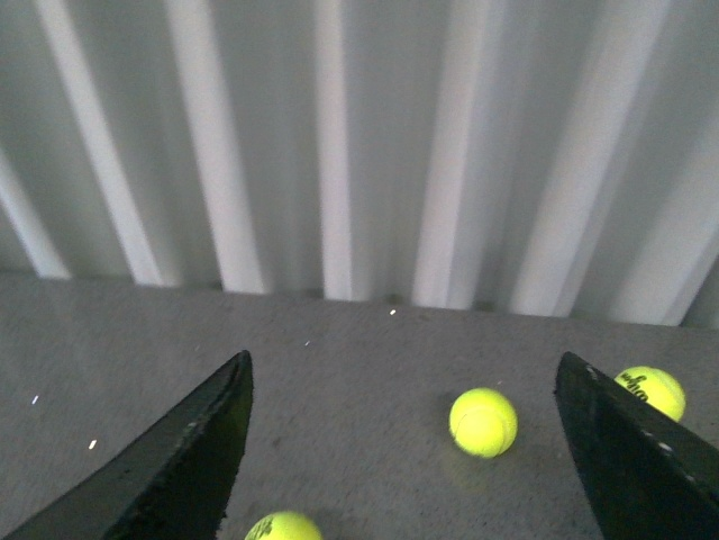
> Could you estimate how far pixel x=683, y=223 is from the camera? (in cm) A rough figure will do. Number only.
55
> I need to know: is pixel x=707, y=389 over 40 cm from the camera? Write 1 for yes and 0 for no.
1
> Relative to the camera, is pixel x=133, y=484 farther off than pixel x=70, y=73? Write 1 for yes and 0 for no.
0
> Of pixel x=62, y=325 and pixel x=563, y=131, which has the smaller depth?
pixel x=563, y=131
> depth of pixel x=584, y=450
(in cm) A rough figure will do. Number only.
9
